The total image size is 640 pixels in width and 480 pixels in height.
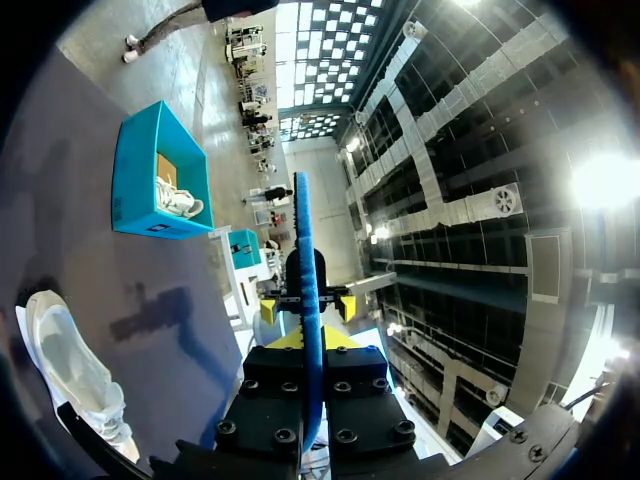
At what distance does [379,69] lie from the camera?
232.14 inches

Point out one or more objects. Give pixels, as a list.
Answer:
- shoe (65,365)
- box (135,180)
- insole (305,251)

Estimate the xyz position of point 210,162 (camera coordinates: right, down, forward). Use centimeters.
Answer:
(-205.1, -157.2, 344.3)

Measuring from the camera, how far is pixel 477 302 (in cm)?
426.8

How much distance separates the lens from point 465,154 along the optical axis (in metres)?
4.45

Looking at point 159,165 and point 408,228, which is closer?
point 159,165

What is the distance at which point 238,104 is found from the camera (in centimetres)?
665.5

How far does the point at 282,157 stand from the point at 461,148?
6977 mm

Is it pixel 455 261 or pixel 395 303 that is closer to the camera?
pixel 455 261

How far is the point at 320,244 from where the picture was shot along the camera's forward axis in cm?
865.3

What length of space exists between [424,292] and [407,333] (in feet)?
6.46

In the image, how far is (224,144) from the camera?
454.9 centimetres

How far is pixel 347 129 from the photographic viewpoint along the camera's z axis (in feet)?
29.33

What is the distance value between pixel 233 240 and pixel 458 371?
24.075 feet

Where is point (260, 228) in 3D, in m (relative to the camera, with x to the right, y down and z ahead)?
(-2.114, -0.602, 7.561)

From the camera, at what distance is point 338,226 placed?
881.7 cm

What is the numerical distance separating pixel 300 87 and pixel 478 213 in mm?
8125

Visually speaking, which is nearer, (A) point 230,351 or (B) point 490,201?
(A) point 230,351
